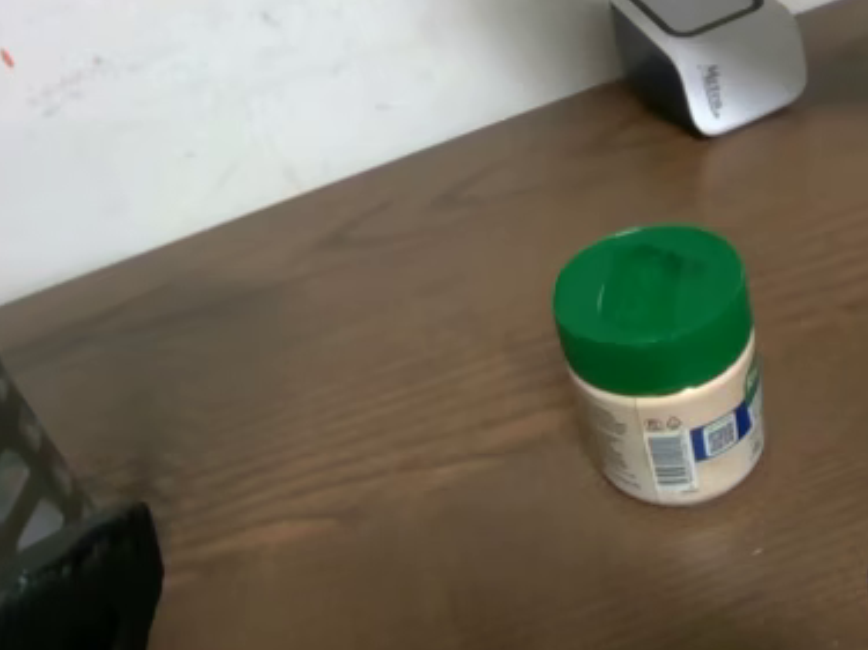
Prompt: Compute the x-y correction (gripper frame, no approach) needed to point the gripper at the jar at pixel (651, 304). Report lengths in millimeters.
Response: 47 to the right and 44 down

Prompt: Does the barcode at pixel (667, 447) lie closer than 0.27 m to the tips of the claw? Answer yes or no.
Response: yes

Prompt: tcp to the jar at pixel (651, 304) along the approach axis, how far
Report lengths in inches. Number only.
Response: 5.8

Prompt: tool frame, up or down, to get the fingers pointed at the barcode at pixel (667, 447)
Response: down

